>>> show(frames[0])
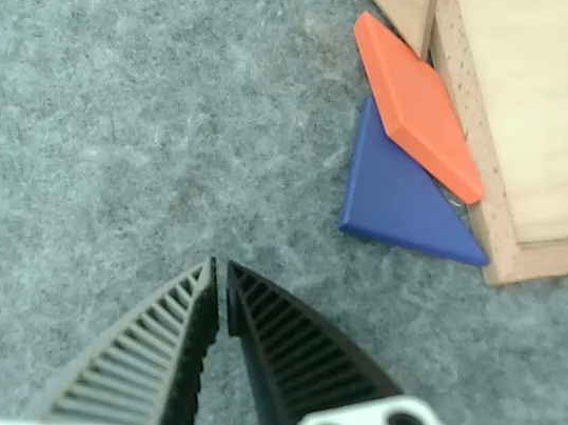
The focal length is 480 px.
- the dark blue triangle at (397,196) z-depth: 14.5 cm.
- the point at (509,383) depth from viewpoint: 14.9 cm.
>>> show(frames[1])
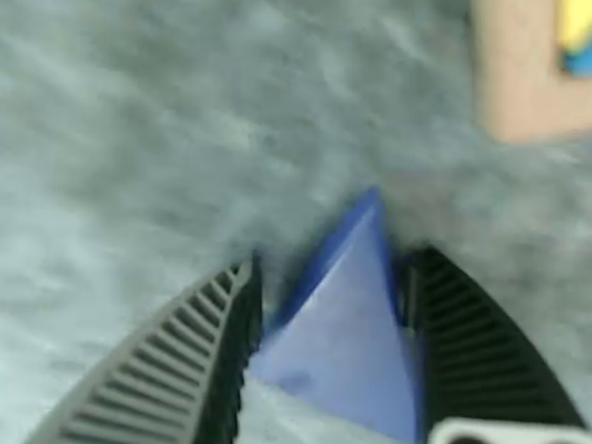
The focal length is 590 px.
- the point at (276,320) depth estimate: 13.1 cm.
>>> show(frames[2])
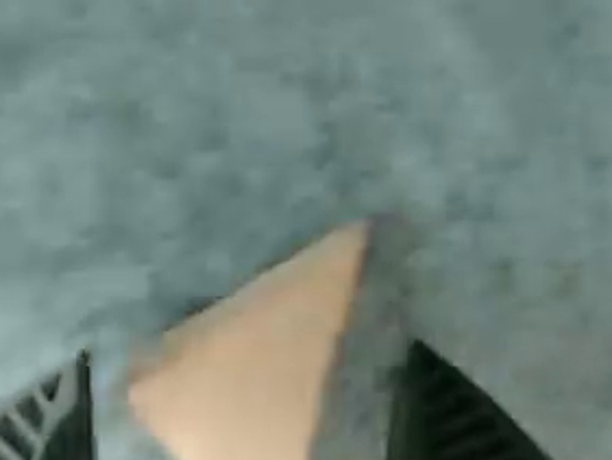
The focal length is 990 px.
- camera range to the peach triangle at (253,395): 12.2 cm.
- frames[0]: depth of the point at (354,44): 15.8 cm.
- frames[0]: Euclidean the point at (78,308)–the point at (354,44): 11.8 cm.
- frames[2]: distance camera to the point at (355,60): 11.5 cm.
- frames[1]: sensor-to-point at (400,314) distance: 12.6 cm.
